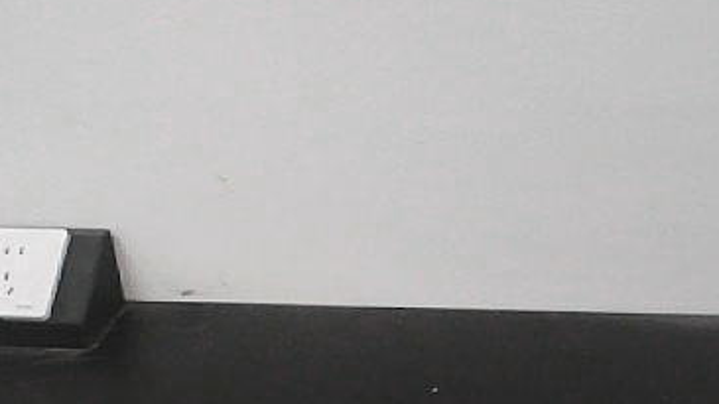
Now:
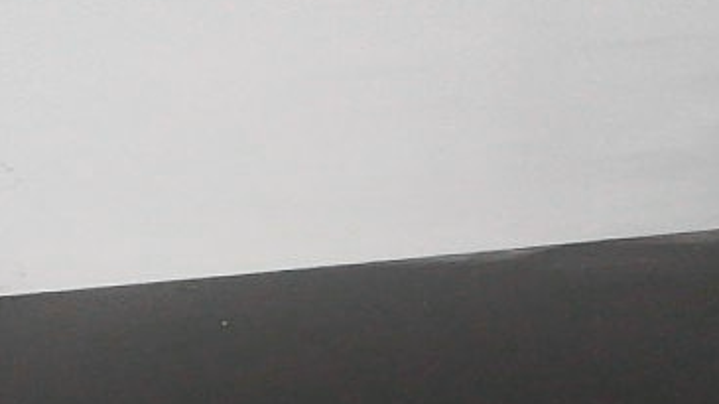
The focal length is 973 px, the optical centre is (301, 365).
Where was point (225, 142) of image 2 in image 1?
[457, 172]
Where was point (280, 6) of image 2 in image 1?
[545, 31]
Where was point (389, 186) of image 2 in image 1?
[636, 234]
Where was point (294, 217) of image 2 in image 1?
[522, 256]
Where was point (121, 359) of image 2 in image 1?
out of view
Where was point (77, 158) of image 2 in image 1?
[295, 174]
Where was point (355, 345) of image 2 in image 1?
out of view
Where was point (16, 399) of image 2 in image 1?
out of view
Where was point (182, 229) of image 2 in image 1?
[396, 256]
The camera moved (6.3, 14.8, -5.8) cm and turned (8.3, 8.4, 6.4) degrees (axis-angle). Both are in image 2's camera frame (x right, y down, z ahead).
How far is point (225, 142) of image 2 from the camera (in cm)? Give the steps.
Same point in image 1: (457, 172)
Lens distortion: small
With the camera's turn undone = (457, 172) rotated by (-8.3, -8.4, -6.4) degrees = (298, 309)
Parallax in y = 309 - 142 = 167 px
Pixels from centre = 309 - 365 = -56 px
Depth = (focal length * move down - pixels from centre * move ahead) / parallax = (973 * 14.8 - (-56) * (-5.8)) / 167 = (14400.4 - 324.8) / 167 = 14075.6 / 167 = 84.3 cm
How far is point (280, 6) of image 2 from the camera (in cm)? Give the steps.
Same point in image 1: (545, 31)
Lens distortion: small
With the camera's turn undone = (545, 31) rotated by (-8.3, -8.4, -6.4) degrees = (363, 172)
Parallax in y = 172 - 6 = 166 px
Pixels from centre = 172 - 365 = -193 px
Depth = (focal length * move down - pixels from centre * move ahead) / parallax = (973 * 14.8 - (-193) * (-5.8)) / 166 = (14400.4 - 1119.4) / 166 = 13281 / 166 = 80.0 cm
